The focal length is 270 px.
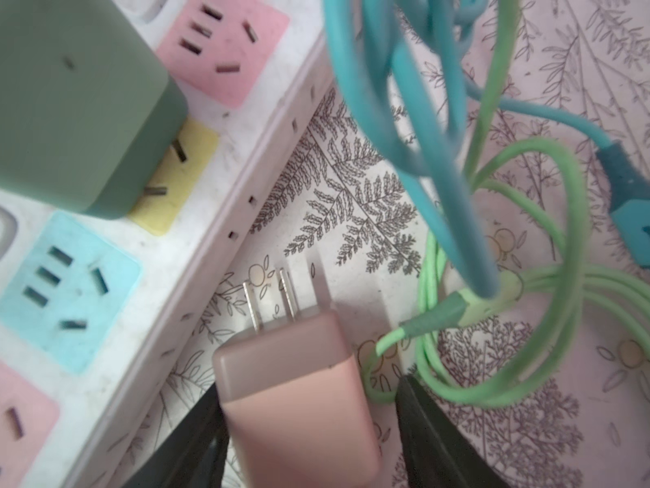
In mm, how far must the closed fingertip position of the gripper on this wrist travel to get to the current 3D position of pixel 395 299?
44

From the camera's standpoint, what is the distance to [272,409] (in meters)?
0.08

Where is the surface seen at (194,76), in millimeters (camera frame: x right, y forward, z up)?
(-41, 83, 49)

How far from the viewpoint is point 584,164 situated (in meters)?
0.11

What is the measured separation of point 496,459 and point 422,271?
0.222ft

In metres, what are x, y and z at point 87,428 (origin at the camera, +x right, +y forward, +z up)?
(-0.065, 0.073, -0.047)

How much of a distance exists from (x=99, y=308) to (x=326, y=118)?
0.10 m

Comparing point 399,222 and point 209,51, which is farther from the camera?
point 399,222

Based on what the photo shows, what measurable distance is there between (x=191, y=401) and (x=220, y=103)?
9.9 centimetres

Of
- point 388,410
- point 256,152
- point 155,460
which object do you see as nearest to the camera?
point 155,460

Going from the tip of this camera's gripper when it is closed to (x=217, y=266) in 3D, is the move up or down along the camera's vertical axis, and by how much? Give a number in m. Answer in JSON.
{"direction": "up", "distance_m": 0.041}

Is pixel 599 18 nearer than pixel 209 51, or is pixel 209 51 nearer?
pixel 209 51

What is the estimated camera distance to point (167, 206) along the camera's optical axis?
0.259ft

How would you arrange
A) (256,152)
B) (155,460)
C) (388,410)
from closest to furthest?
(155,460) → (256,152) → (388,410)

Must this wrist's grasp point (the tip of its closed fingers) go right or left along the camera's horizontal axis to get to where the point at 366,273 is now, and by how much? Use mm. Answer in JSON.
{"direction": "right", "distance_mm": 21}

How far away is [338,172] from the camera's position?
4.38 inches

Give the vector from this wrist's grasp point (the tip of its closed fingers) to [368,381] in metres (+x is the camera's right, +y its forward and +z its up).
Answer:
(0.021, 0.008, 0.001)

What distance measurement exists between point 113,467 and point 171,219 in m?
0.08

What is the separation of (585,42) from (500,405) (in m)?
0.14

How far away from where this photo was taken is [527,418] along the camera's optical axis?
0.341 ft

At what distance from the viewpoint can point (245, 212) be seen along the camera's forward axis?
0.09m

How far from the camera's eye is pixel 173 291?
0.254 ft

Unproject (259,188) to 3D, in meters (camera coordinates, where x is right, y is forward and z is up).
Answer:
(-0.023, 0.093, 0.018)

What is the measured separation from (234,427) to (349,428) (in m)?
0.03

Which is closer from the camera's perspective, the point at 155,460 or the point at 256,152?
the point at 155,460

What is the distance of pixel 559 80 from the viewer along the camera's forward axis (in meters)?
0.12

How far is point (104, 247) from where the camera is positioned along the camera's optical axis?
0.08 m
